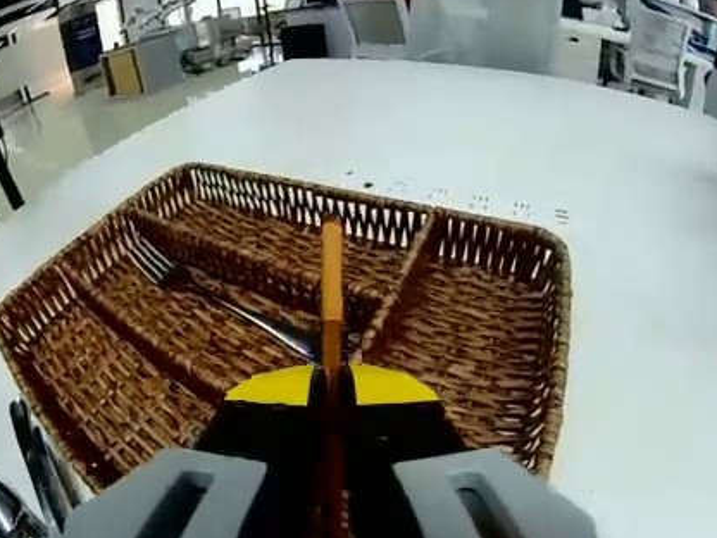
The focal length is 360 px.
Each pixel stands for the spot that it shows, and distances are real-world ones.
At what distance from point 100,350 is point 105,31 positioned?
6696mm

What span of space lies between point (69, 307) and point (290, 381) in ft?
0.876

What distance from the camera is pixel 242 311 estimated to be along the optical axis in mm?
245

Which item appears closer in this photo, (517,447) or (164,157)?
(517,447)

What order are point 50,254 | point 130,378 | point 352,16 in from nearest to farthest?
1. point 130,378
2. point 50,254
3. point 352,16

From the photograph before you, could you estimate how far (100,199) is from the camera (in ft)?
1.262

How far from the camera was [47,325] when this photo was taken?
8.89 inches

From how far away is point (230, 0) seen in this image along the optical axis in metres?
4.202

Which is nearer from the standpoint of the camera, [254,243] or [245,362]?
[245,362]

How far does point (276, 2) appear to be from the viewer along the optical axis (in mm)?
4101

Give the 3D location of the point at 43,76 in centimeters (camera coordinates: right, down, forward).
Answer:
(-480.3, -268.8, 339.4)

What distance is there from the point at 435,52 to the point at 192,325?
0.980 metres

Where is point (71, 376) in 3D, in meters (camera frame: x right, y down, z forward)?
(-0.202, 0.091, 0.197)

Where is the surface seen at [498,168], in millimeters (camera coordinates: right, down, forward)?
(163, -109, 385)

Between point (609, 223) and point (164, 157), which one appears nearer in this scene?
point (609, 223)

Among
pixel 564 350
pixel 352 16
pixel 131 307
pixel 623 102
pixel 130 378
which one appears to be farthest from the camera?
pixel 352 16

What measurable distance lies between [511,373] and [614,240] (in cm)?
19.2

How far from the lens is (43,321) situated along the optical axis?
8.78 inches

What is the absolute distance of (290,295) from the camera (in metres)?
0.239

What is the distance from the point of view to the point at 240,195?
325 millimetres

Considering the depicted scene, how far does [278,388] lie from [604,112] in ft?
2.329

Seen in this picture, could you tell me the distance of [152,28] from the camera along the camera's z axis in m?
3.819

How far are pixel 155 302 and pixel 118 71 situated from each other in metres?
4.978
